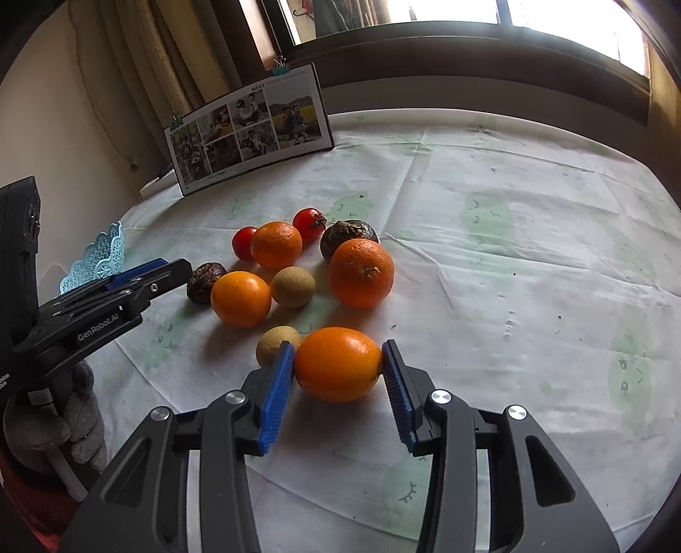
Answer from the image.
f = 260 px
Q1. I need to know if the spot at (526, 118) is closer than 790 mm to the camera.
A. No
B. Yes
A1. B

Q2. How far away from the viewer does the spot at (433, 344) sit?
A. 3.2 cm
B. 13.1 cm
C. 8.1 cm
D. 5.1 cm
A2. B

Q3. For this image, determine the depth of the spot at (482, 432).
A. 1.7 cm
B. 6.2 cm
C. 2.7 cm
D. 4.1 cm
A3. B

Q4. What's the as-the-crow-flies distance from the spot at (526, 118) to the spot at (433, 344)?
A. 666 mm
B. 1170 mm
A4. A

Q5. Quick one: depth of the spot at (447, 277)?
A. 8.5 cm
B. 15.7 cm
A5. B

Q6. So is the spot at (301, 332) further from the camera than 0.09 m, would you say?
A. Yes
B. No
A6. A

